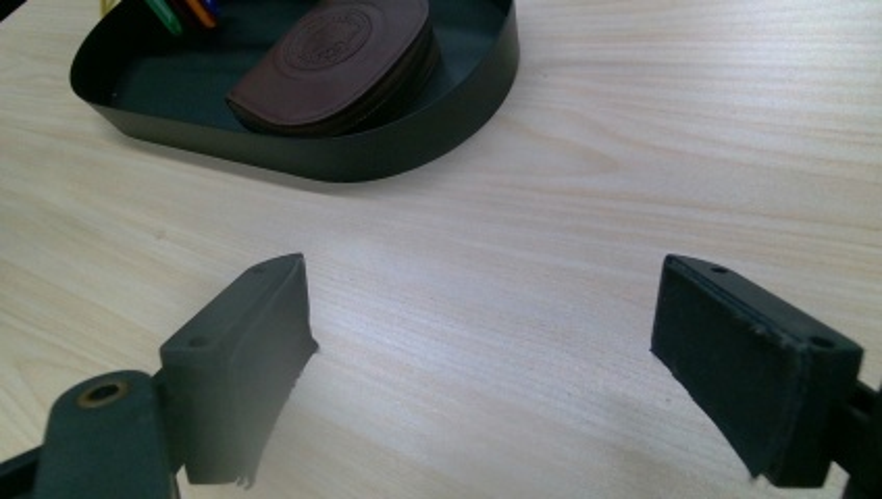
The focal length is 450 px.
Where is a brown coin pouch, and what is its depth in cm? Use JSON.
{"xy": [342, 75], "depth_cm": 21.1}
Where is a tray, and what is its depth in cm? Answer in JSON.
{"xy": [154, 77], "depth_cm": 31.4}
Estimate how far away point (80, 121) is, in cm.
31.1
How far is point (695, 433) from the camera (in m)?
0.131
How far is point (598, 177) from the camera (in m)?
0.184
